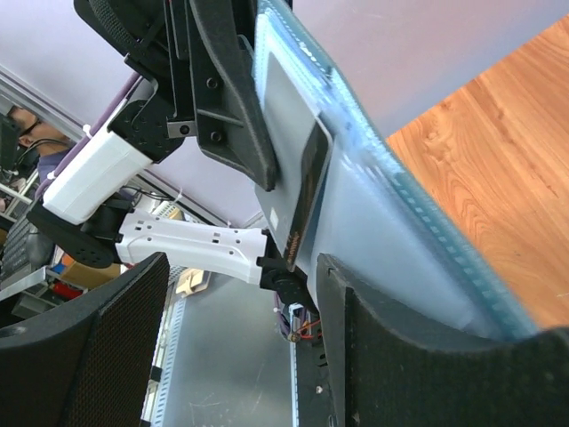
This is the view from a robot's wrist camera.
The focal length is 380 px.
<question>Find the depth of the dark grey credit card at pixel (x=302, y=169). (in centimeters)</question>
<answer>14</answer>
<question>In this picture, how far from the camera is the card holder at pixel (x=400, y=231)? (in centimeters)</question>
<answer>10</answer>
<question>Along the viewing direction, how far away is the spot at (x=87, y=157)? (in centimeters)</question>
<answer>37</answer>
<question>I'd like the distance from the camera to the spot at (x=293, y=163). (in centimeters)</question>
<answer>15</answer>
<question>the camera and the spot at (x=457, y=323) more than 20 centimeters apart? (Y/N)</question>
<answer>N</answer>
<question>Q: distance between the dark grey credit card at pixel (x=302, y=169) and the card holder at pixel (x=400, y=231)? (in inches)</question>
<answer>2</answer>
